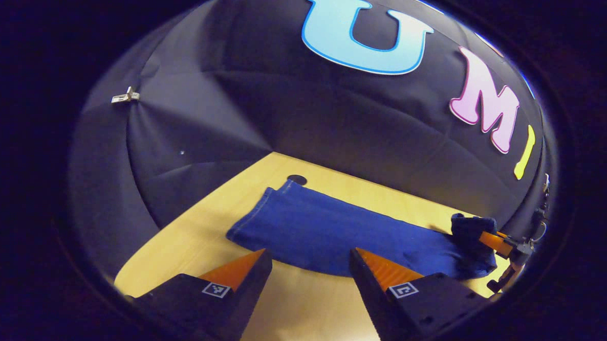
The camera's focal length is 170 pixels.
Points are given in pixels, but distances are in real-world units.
### Please compute the straight-line distance between the spot at (222, 178) and the spot at (428, 213). Reply in plain English.
Somewhere around 0.711 metres.

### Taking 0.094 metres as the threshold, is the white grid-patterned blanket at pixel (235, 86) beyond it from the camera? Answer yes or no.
I can't find the white grid-patterned blanket in this picture.

### How far apart are the spot at (221, 91) and the spot at (351, 130) in real space, point to point? Reply in plain English.
Approximately 0.421 metres.

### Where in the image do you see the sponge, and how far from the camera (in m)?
The camera can't see the sponge from here.

